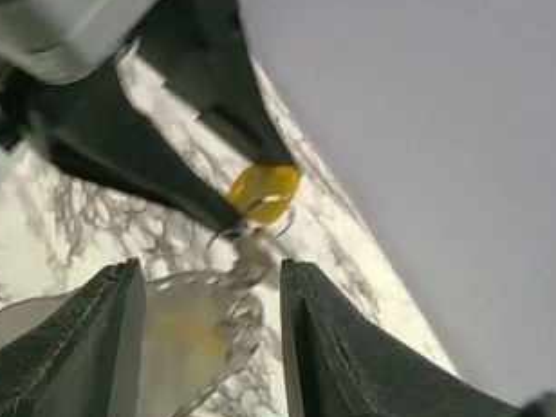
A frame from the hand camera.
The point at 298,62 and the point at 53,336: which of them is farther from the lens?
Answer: the point at 298,62
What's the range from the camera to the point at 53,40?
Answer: 11.1 centimetres
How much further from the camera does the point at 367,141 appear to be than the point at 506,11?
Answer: 11.4 centimetres
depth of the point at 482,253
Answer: 76.3 centimetres
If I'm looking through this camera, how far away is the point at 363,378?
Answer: 8.5 centimetres
